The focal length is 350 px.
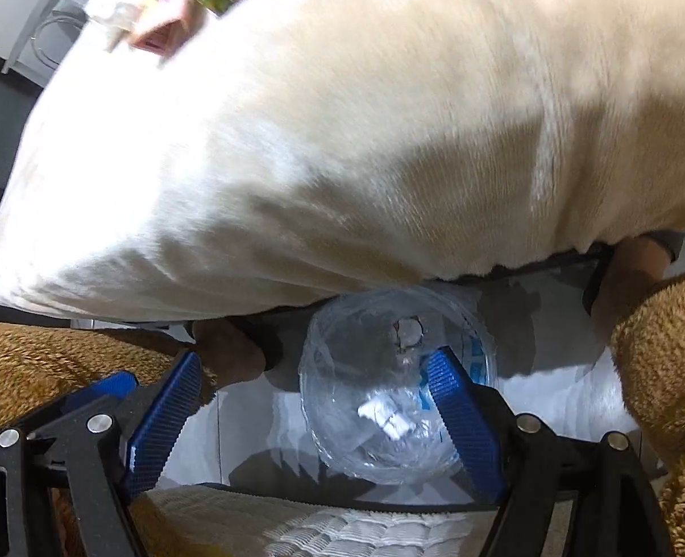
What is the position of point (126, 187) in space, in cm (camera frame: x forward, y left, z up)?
(15.0, 11.0, 4.6)

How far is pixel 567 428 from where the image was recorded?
1.294 feet

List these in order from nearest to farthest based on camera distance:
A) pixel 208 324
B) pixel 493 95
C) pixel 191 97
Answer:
pixel 493 95 → pixel 191 97 → pixel 208 324

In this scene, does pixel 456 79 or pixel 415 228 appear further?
pixel 415 228

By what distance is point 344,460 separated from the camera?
39.2cm

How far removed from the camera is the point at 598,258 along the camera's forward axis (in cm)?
37.6

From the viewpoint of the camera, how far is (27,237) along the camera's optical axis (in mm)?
240

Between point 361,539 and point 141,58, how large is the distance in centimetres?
50.3

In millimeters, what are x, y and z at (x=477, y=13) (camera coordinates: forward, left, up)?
(75, -42, 76)

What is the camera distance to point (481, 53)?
7.9 centimetres

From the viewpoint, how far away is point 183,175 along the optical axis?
0.426ft

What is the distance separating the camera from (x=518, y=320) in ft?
1.51

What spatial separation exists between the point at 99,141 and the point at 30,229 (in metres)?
0.16

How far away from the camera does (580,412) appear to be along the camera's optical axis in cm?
39.1

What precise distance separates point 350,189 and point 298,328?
53.2 centimetres

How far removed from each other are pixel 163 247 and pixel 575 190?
18.6 centimetres

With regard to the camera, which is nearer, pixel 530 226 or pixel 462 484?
pixel 530 226

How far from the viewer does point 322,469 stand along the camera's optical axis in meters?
0.55

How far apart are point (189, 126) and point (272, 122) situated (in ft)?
0.15

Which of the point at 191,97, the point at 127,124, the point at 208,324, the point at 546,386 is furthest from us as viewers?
the point at 208,324

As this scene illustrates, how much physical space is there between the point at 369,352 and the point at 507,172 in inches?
17.07

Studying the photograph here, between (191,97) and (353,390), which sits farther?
(353,390)

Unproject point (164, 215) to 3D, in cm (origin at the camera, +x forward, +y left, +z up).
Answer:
(14.2, 8.1, 2.8)
